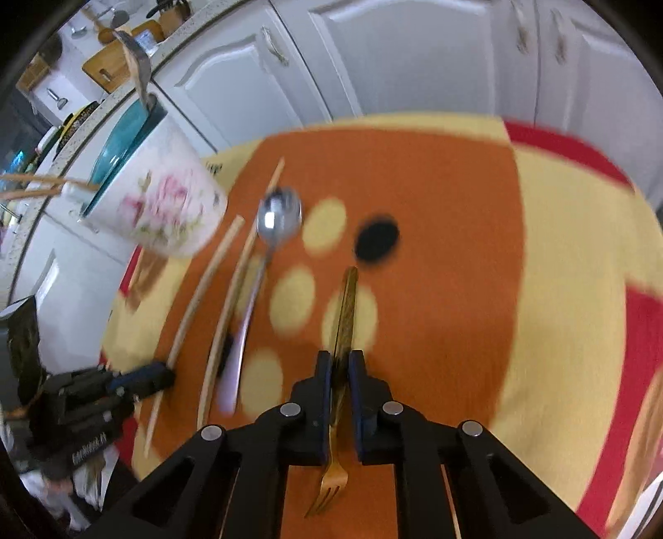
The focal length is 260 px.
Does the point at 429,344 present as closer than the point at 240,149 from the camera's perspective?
Yes

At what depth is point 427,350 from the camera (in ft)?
0.389

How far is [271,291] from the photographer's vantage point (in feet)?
0.544

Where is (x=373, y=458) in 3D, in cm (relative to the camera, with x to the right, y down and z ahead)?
(1.2, 5.1, 6.7)

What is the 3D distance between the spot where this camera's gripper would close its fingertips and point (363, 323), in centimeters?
2.6

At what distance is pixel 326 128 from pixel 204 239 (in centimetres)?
16.3

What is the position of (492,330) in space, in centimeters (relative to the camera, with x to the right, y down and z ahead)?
(7.9, 1.8, 10.9)

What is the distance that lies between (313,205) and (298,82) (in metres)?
0.456

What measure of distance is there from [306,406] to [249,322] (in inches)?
3.75

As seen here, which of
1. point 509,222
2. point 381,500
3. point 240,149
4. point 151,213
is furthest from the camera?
point 240,149

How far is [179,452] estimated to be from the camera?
0.175 ft

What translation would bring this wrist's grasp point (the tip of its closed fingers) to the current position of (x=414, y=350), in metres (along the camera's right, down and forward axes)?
(0.039, -0.008, -0.008)

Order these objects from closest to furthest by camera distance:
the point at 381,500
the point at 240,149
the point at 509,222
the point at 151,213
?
the point at 381,500 → the point at 509,222 → the point at 151,213 → the point at 240,149

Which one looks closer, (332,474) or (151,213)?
(332,474)

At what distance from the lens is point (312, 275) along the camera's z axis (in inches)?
6.25

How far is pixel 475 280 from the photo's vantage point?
0.122 m

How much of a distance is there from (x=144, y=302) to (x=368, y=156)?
0.893ft

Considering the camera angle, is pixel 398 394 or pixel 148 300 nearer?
pixel 398 394

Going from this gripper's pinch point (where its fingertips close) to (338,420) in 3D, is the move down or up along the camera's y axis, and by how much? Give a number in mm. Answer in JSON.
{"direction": "down", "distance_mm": 27}

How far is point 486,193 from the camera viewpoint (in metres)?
0.136

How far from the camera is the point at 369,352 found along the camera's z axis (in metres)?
0.129

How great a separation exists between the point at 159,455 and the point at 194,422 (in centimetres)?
6.7

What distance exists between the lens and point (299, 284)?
16.0 centimetres

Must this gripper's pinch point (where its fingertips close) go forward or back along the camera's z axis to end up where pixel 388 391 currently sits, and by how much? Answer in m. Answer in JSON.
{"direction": "back", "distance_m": 0.039}

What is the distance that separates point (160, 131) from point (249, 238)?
4.61 inches

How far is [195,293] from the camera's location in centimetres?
19.6

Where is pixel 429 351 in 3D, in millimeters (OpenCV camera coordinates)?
(47, 28, 118)
